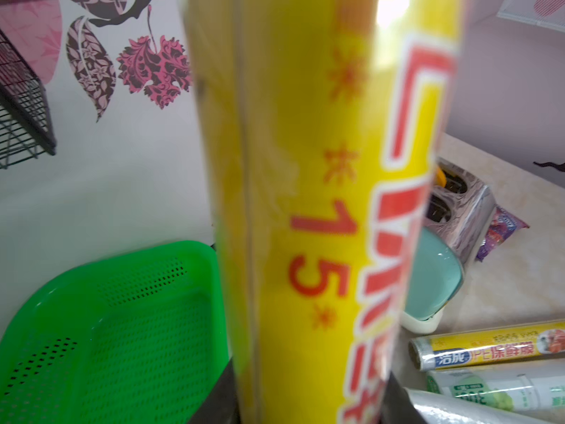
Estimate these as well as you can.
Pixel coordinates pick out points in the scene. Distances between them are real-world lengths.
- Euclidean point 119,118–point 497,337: 58 cm
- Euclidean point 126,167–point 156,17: 18 cm
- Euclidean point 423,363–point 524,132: 67 cm
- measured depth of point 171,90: 33 cm
